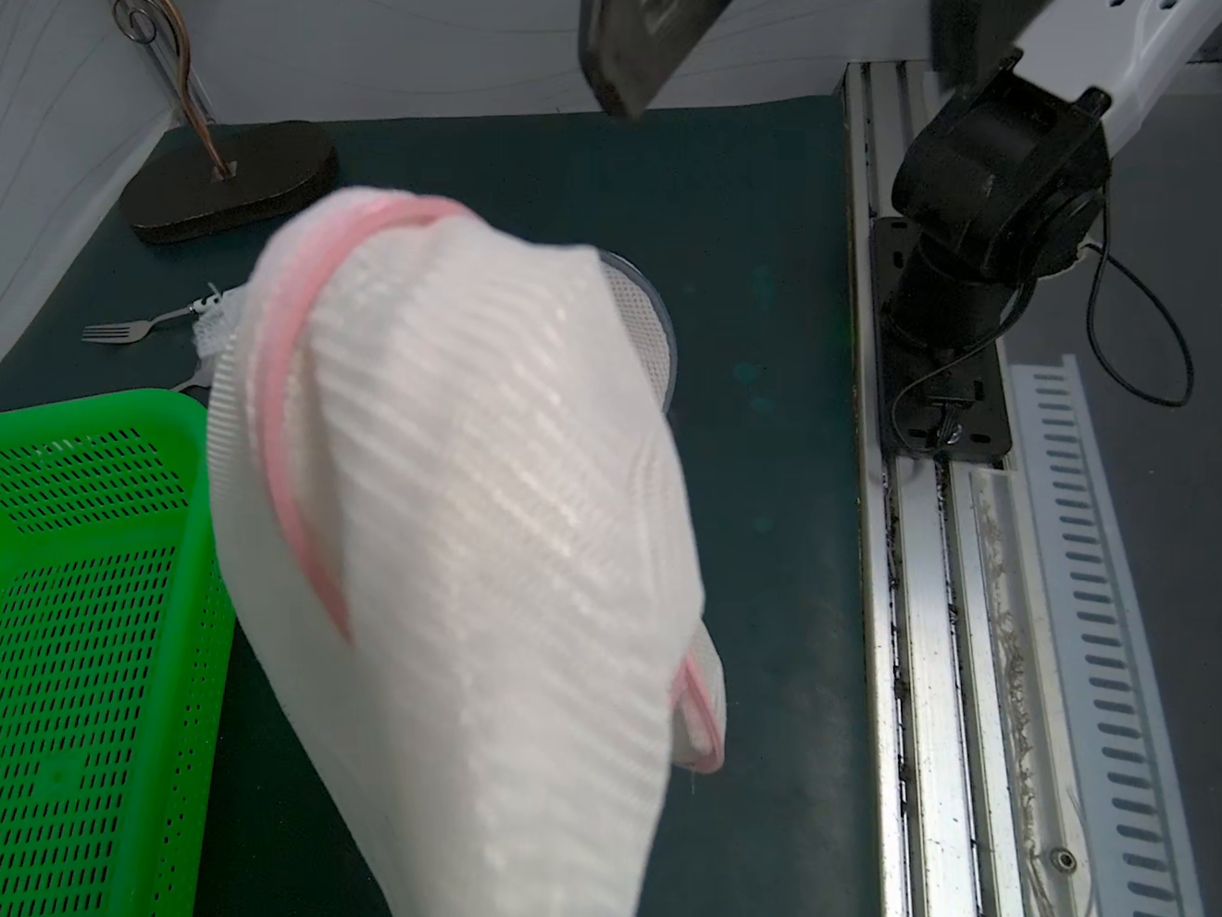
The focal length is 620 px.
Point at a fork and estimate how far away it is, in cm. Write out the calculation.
Position in the image: (110, 332)
Opposite edges: (87, 342), (220, 296)
Apparent size = √((220 − 87)² + (342 − 296)²) = 141 px
True size ≈ 12.4 cm
Depth = focal length × true size / apparent size = 620 × 12.4 / 141 = 54.5 cm
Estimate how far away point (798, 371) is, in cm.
43.0
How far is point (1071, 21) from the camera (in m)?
0.289
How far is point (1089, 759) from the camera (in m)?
0.302
